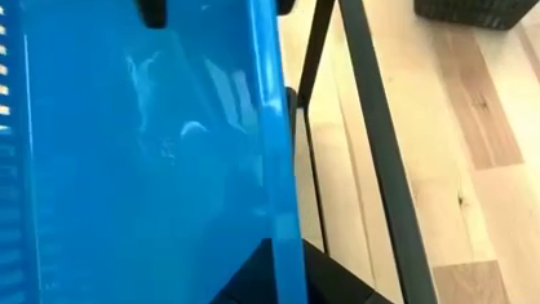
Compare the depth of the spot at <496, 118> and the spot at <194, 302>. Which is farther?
The spot at <496, 118>
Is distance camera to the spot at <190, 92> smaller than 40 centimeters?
Yes
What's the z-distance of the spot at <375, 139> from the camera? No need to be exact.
16 centimeters
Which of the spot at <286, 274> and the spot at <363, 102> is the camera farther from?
The spot at <363, 102>
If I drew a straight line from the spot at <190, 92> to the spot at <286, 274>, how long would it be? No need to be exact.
14 centimeters
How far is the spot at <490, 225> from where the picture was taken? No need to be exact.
32 centimeters
